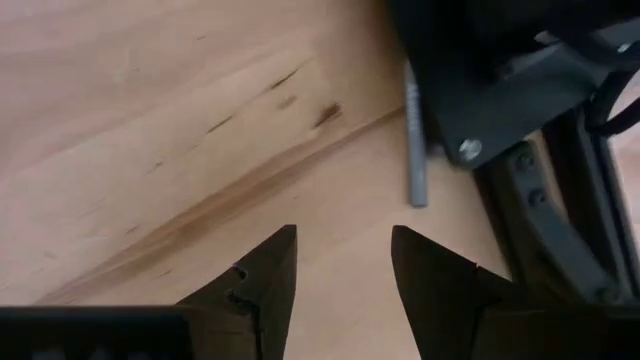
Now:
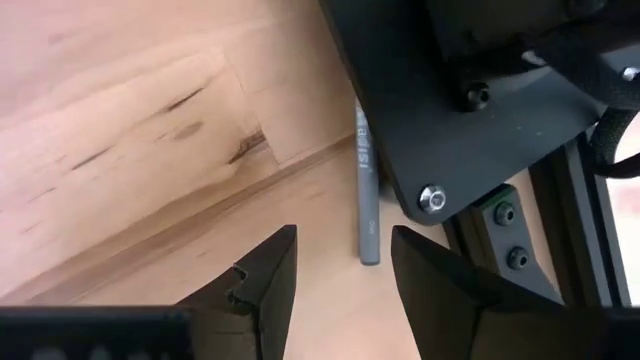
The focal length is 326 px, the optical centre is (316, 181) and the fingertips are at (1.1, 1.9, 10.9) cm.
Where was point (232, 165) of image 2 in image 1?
[317, 128]
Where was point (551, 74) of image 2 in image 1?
[557, 52]
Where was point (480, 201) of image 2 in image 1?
[506, 152]
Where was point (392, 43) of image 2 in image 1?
[438, 31]
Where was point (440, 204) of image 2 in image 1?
[477, 151]
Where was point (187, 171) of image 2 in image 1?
[285, 133]
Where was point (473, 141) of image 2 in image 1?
[499, 105]
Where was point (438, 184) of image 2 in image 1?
[474, 137]
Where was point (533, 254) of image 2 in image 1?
[549, 193]
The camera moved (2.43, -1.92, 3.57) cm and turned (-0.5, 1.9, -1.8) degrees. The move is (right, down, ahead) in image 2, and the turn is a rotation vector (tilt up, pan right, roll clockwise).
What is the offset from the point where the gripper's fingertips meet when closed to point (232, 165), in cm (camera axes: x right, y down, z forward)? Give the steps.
Same point in image 1: (317, 128)
Lens distortion: small
With the camera's turn undone = (317, 128) rotated by (0.5, -1.9, 1.8) degrees = (308, 125)
Disparity in x = 308 - 232 = 76 px
Pixels from centre = 308 - 316 = -8 px
Depth = (focal length * move right - pixels from centre * move ahead) / disparity = (326 * 2.43 - (-8) * 3.57) / 76 = (792.18 - (-28.56)) / 76 = 820.74 / 76 = 10.8 cm
Right of the camera = (x - centre x) * depth / focal length = (232 - 316) * 10.8 / 326 = -2.8 cm
Down from the camera = (y - centre y) * depth / focal length = (165 - 181) * 10.8 / 326 = -0.5 cm
From the fingertips = (right, down, depth) - fingertips = (-2.8, -0.5, 10.8) - (1.1, 1.9, 10.9) = (-3.9, -2.4, -0.1) cm
Is that point where the fingertips would close? no
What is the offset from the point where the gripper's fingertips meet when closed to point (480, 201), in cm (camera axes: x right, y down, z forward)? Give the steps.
Same point in image 1: (506, 152)
Lens distortion: small
With the camera's turn undone = (506, 152) rotated by (0.5, -1.9, 1.8) degrees = (493, 155)
Disparity in y = 155 - 201 = -46 px
Pixels from centre = 155 - 181 = -26 px
Depth = (focal length * move down - pixels from centre * move ahead) / disparity = (326 * (-1.92) - (-26) * 3.57) / (-46) = (-625.92 - (-92.82)) / (-46) = -533.1 / (-46) = 11.6 cm
Right of the camera = (x - centre x) * depth / focal length = (480 - 316) * 11.6 / 326 = 5.8 cm
Down from the camera = (y - centre y) * depth / focal length = (201 - 181) * 11.6 / 326 = 0.7 cm
From the fingertips = (right, down, depth) - fingertips = (5.8, 0.7, 11.6) - (1.1, 1.9, 10.9) = (4.7, -1.2, 0.7) cm
Is that point where the fingertips would close? maybe
